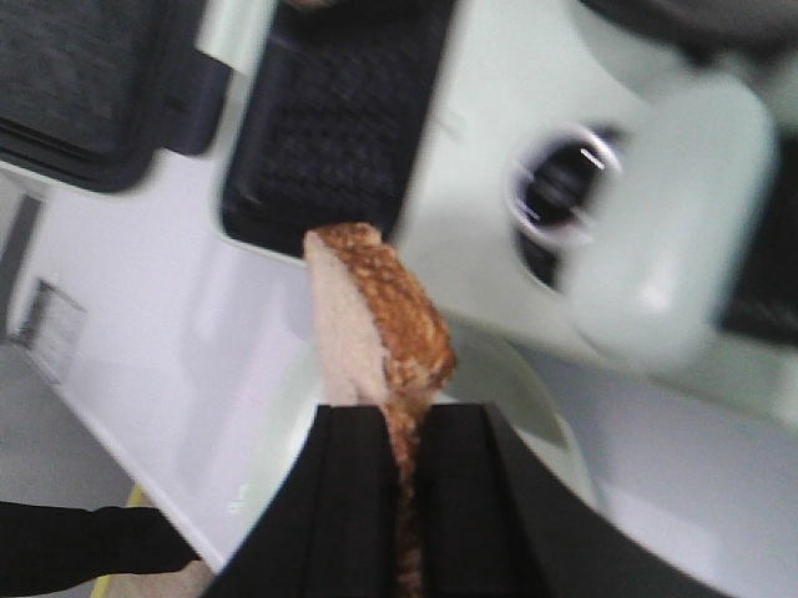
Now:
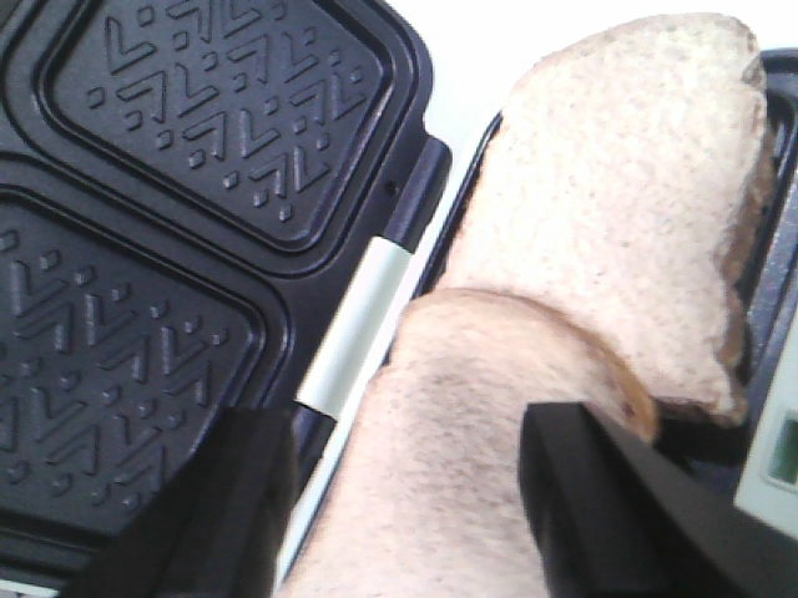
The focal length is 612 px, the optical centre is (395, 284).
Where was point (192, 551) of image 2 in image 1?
on the gripper
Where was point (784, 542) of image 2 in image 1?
on the gripper
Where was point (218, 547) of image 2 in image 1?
on the gripper
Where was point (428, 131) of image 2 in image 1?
out of view
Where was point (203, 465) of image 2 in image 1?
on the gripper
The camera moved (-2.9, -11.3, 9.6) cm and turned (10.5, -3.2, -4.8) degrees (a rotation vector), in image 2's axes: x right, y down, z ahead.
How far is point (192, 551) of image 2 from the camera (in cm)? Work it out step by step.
In image 1: it moves with the camera, so can't triangulate
Depth by eye ≈ 7.4 cm
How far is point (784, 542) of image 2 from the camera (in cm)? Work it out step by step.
In image 1: it moves with the camera, so can't triangulate
Depth by eye ≈ 6.4 cm
